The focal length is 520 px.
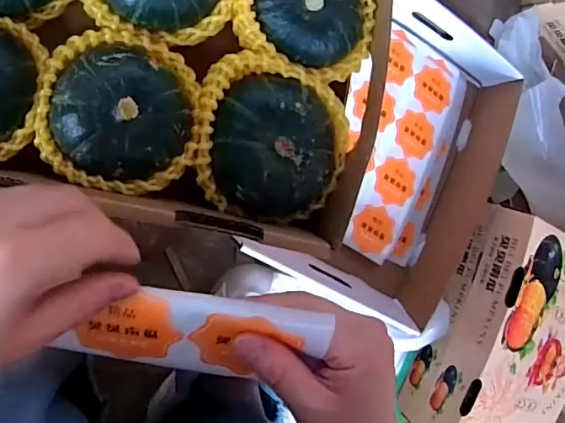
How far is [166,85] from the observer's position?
306 mm

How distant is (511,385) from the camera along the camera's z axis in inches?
23.36

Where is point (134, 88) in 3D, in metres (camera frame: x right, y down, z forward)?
(-0.083, -0.075, 0.295)

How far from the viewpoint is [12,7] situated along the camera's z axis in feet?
0.907

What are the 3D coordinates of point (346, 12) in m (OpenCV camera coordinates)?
(0.052, -0.132, 0.331)

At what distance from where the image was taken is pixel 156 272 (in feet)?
1.941

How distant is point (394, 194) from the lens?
0.650m

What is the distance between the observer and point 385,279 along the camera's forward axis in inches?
27.13

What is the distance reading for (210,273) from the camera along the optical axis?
600mm

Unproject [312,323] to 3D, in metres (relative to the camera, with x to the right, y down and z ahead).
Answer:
(0.016, 0.052, 0.246)

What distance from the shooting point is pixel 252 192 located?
335 mm

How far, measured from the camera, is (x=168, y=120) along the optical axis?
308 millimetres
